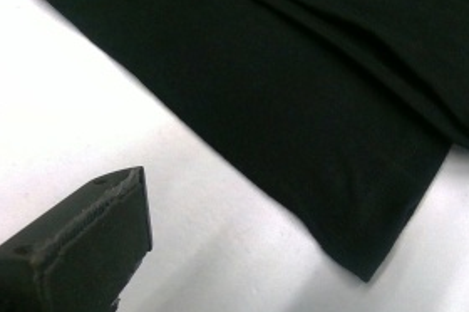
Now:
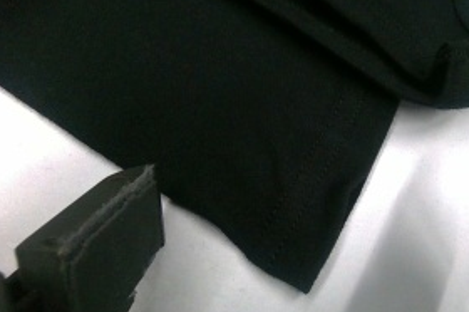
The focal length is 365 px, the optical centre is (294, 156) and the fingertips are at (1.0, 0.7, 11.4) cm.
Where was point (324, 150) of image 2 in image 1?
[388, 175]
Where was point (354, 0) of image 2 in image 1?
[423, 60]
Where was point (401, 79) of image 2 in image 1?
[455, 128]
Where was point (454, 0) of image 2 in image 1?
out of view
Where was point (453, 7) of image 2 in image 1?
out of view
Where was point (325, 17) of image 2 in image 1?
[398, 71]
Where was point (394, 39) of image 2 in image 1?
[453, 95]
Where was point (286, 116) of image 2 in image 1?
[361, 145]
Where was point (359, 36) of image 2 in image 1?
[424, 89]
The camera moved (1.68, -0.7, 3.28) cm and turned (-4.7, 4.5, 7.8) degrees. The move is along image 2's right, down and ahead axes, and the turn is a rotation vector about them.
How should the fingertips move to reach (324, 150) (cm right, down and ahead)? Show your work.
Match in image 1: (388, 175)
Lens distortion: small
With the camera's turn undone = (388, 175) rotated by (4.7, -4.5, -7.8) degrees = (358, 134)
Parallax in x = 358 − 324 = 34 px
Pixels from centre = 358 − 294 = 64 px
Depth = (focal length × move right − pixels from centre × move ahead) / parallax = (365 × 1.68 − 64 × 3.28) / 34 = (613.2 − 209.92) / 34 = 403.28 / 34 = 11.9 cm
Right of the camera = (x − centre x) × depth / focal length = (324 − 294) × 11.9 / 365 = 1.0 cm
Down from the camera = (y − centre y) × depth / focal length = (150 − 156) × 11.9 / 365 = -0.2 cm
From the fingertips = (right, down, depth) − fingertips = (1.0, -0.2, 11.9) − (1.0, 0.7, 11.4) = (0.0, -0.9, 0.5) cm
Between the fingers? maybe
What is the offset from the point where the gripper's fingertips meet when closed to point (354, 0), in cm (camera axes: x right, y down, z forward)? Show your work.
Match in image 1: (423, 60)
Lens distortion: small
With the camera's turn undone = (423, 60) rotated by (4.7, -4.5, -7.8) degrees = (378, 15)
Parallax in x = 378 − 354 = 24 px
Pixels from centre = 378 − 294 = 84 px
Depth = (focal length × move right − pixels from centre × move ahead) / parallax = (365 × 1.68 − 84 × 3.28) / 24 = (613.2 − 275.52) / 24 = 337.68 / 24 = 14.1 cm
Right of the camera = (x − centre x) × depth / focal length = (354 − 294) × 14.1 / 365 = 2.3 cm
Down from the camera = (y − centre y) × depth / focal length = (0 − 156) × 14.1 / 365 = -6.0 cm
From the fingertips = (right, down, depth) − fingertips = (2.3, -6.0, 14.1) − (1.0, 0.7, 11.4) = (1.3, -6.7, 2.7) cm
Between the fingers? no
